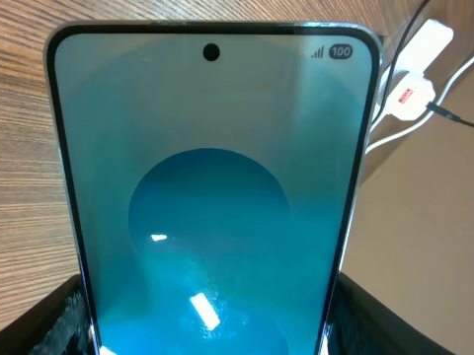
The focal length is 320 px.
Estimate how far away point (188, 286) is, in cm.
8.8
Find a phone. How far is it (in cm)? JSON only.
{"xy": [212, 112], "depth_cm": 6.9}
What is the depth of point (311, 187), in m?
0.08
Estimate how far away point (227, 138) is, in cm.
7.1
